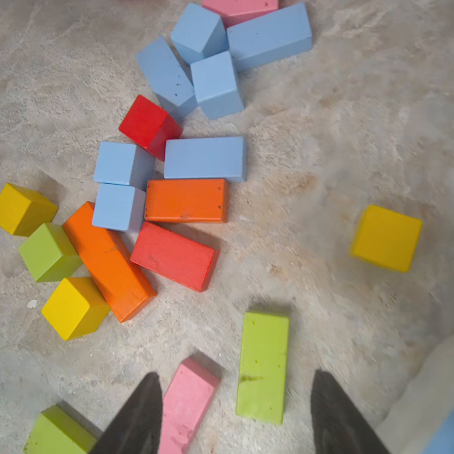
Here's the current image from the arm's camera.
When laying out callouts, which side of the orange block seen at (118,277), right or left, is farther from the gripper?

Left.

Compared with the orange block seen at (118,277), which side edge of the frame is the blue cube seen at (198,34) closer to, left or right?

Right.

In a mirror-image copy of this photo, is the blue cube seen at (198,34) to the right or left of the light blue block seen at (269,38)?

Right.

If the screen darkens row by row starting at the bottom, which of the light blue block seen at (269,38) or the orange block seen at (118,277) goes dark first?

The orange block.

